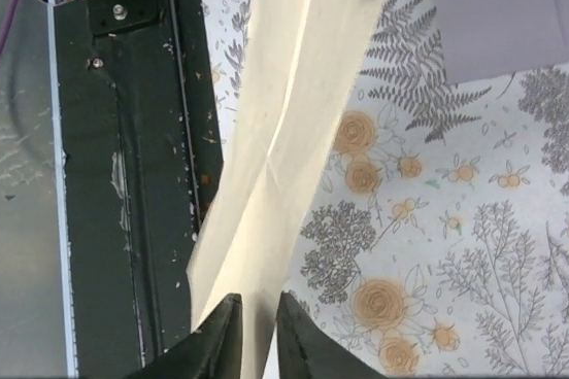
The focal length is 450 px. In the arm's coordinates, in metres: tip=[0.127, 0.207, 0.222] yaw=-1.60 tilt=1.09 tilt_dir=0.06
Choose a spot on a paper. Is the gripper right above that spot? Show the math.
Paper: at (509, 34)
Where the gripper would land: (308, 325)
Gap right in the image ≈ 0.172 m
Gap up in the image ≈ 0.233 m
Image right, in the arm's axes = (cos(yaw), sin(yaw)) = (cos(-1.60), sin(-1.60)) = (-0.029, -1.000)
Image up, in the arm's axes = (-sin(yaw), cos(yaw)) = (1.000, -0.029)
Move = gap right * image right + gap up * image up = 0.172 * (-0.029, -1.000) + 0.233 * (1.000, -0.029) = (0.228, -0.179) m
Goal = tip + move = (0.127, 0.207) + (0.228, -0.179) = (0.355, 0.028) m
Distance to move = sqrt(0.228^2 + (-0.179)^2) = 0.290 m
Lined up (within 0.02 m)? 0.290 >= 0.02, so no
